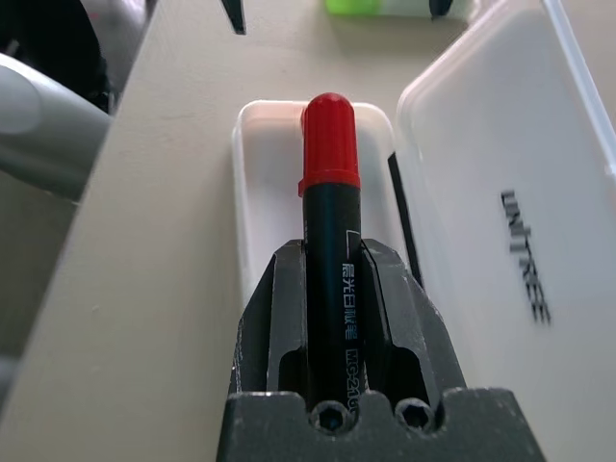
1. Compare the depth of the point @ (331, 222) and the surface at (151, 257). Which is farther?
Seen from the camera, of the point @ (331, 222) and the surface at (151, 257) the further one is the surface at (151, 257).
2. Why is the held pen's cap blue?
The cap on the held pen is actually red, not blue.
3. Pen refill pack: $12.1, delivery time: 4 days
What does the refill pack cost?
$12.1
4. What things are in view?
Pen, gripper, white containers, table, green object
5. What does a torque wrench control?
How tightly a bolt is turned
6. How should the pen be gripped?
Gently, around the barrel
